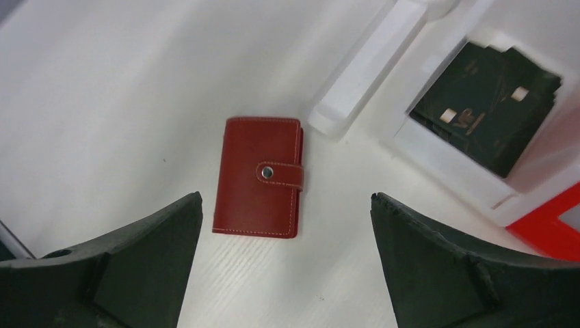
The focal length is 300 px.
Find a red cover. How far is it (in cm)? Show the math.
Location: (258, 197)
Edge pixels: (254, 235), (267, 118)
Size in pixels = √((267 - 254)² + (235 - 118)²) = 118 px
True size ≈ 10.2 cm
Depth = focal length × true size / size in pixels = 300 × 10.2 / 118 = 25.9 cm
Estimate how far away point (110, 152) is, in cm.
30.4
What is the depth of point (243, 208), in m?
0.246
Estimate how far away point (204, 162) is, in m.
0.289
